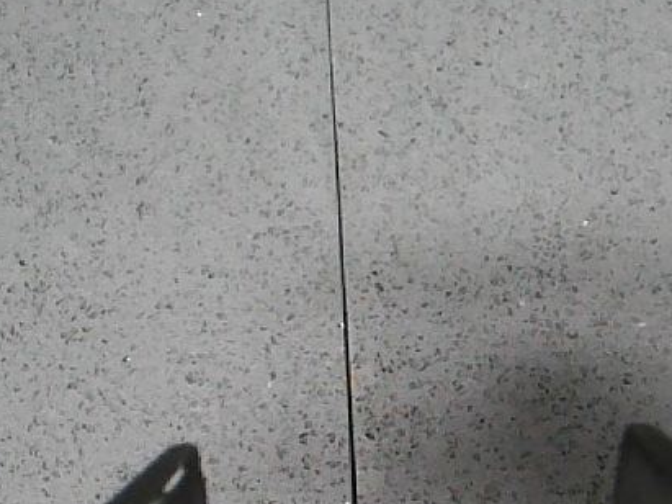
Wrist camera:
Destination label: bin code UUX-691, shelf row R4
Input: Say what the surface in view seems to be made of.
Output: Terrazzo or speckled stone.
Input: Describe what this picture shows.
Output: A grey surface with dark specks is split by a thin dark seam, with blurry dark gripper tips at the bottom corners.
Input: i need the depth for the spot @ column 623, row 148
Measure in millimeters. A rough figure will do. Answer in a sentence.
Output: It's about 315 millimetres away.
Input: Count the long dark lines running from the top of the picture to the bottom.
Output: Just one.
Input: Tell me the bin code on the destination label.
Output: The bin code is UUX-691.
Input: Please identify which of the surface at column 406, row 85 and the surface at column 396, row 470 is nearest the camera. Answer in a sentence.
Output: It's the surface at column 396, row 470.
